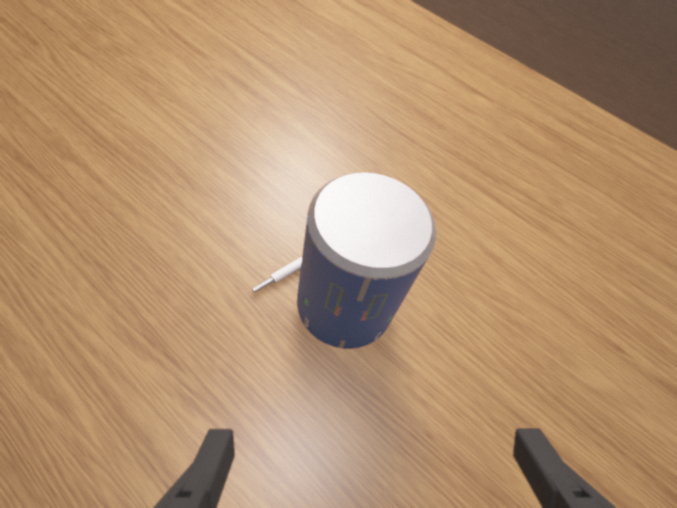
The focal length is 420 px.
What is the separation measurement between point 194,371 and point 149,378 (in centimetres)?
2.8

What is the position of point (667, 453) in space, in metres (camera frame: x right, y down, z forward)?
(0.231, 0.141, 0.298)

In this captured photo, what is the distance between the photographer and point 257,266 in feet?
1.098

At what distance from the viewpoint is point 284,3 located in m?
0.558

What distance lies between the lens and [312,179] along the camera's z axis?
0.394m

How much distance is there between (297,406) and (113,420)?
11.3cm

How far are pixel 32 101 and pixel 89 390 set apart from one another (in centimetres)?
29.5

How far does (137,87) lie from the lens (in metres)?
0.430

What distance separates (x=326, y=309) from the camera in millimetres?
263

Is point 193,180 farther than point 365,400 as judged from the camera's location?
Yes

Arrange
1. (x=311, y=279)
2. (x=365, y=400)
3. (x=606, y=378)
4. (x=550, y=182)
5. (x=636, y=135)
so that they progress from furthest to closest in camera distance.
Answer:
(x=636, y=135)
(x=550, y=182)
(x=606, y=378)
(x=365, y=400)
(x=311, y=279)

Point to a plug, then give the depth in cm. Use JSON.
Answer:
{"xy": [279, 275], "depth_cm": 32.5}

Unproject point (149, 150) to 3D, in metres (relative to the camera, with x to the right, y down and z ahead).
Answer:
(-0.172, -0.095, 0.386)

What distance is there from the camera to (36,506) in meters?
0.233

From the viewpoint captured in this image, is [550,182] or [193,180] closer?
[193,180]

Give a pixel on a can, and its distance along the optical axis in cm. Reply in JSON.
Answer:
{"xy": [361, 257], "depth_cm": 22.0}

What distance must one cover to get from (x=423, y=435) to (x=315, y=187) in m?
0.224

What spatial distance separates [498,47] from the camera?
235.1cm

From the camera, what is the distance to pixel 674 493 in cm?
28.4
